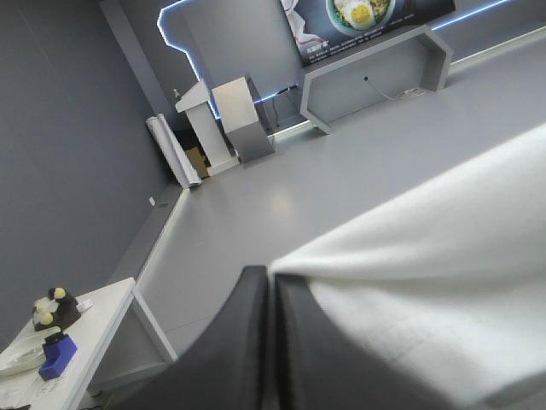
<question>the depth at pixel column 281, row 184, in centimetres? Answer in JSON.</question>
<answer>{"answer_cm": 432.4}</answer>
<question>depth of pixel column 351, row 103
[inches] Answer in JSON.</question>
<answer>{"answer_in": 215.6}</answer>
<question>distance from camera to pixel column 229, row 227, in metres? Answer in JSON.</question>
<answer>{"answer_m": 3.903}</answer>
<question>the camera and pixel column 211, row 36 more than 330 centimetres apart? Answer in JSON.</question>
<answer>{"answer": true}</answer>
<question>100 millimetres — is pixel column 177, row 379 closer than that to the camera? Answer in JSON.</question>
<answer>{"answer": true}</answer>
